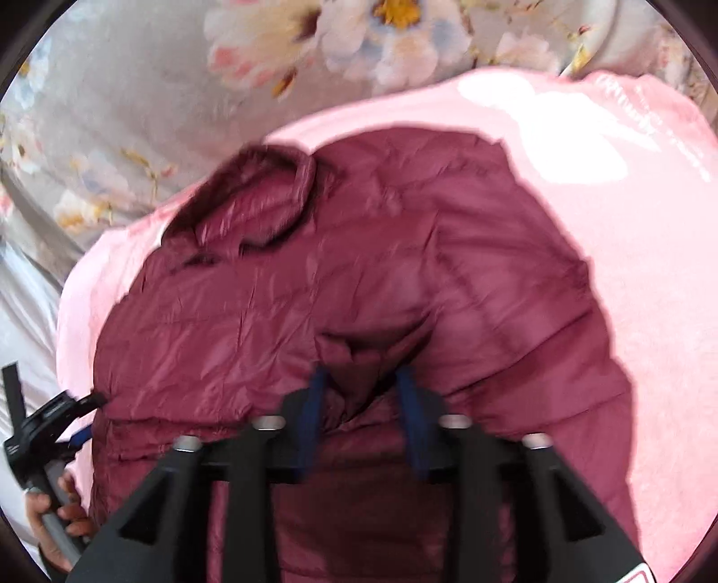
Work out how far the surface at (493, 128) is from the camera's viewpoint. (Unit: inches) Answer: 9.0 inches.
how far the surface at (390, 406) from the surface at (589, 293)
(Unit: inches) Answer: 4.6 inches.
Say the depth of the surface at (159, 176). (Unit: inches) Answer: 14.5 inches.
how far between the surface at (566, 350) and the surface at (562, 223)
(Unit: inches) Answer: 4.4 inches.
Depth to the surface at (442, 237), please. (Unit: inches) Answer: 6.3 inches.
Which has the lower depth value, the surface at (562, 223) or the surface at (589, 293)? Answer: The surface at (589, 293).
